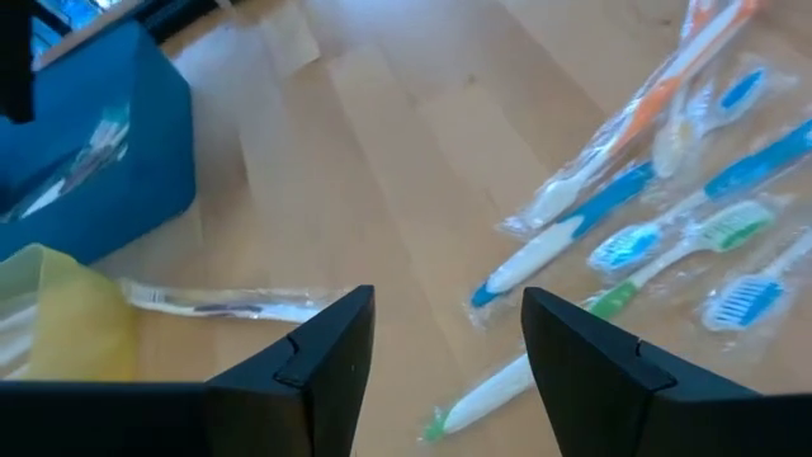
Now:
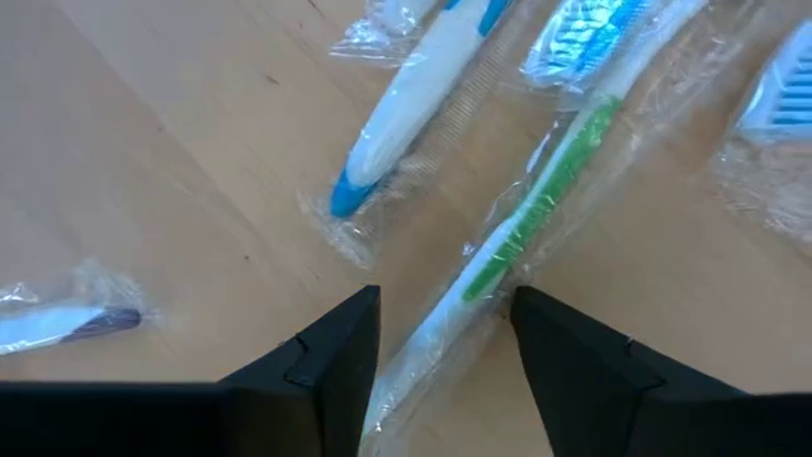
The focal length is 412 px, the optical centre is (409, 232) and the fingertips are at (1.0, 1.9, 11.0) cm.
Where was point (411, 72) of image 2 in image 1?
[532, 246]
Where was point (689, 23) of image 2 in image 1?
[673, 264]
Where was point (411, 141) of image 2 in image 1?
[524, 279]
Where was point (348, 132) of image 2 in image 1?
[492, 266]
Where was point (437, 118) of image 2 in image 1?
[540, 271]
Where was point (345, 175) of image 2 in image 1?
[485, 285]
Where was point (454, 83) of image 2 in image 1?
[554, 257]
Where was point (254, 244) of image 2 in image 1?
[427, 310]
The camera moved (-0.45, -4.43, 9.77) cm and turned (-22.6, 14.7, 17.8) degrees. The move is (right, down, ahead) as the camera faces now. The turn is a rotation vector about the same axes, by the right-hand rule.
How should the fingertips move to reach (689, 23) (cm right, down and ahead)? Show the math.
In image 1: (673, 264)
Lens distortion: small
Corrected for the turn = (673, 264) rotated by (22.6, -14.7, -17.8) degrees = (530, 39)
Shift in x = 530 - 689 = -159 px
Pixels from centre = 530 - 409 = 121 px
Depth = (focal length · move right - pixels from centre · move ahead) / shift = (412 · (-0.45) - 121 · 9.77) / (-159) = (-185.4 - 1182.17) / (-159) = -1367.57 / (-159) = 8.6 cm
Right of the camera = (x - centre x) · depth / focal length = (689 - 409) · 8.6 / 412 = 5.8 cm
Down from the camera = (y - centre y) · depth / focal length = (23 - 232) · 8.6 / 412 = -4.4 cm
From the fingertips = (right, down, depth) - fingertips = (5.8, -4.4, 8.6) - (1.0, 1.9, 11.0) = (4.8, -6.3, -2.4) cm
Between the fingers? no
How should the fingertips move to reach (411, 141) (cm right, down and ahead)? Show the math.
In image 1: (524, 279)
Lens distortion: small
Corrected for the turn = (524, 279) rotated by (22.6, -14.7, -17.8) degrees = (402, 94)
Shift in y = 94 - 141 = -47 px
Pixels from centre = 94 - 232 = -138 px
Depth = (focal length · move down - pixels from centre · move ahead) / shift = (412 · (-4.43) - (-138) · 9.77) / (-47) = (-1825.16 - (-1348.26)) / (-47) = -476.9 / (-47) = 10.1 cm
Right of the camera = (x - centre x) · depth / focal length = (411 - 409) · 10.1 / 412 = 0.0 cm
Down from the camera = (y - centre y) · depth / focal length = (141 - 232) · 10.1 / 412 = -2.2 cm
From the fingertips = (right, down, depth) - fingertips = (0.0, -2.2, 10.1) - (1.0, 1.9, 11.0) = (-1.0, -4.1, -0.9) cm
Between the fingers? no
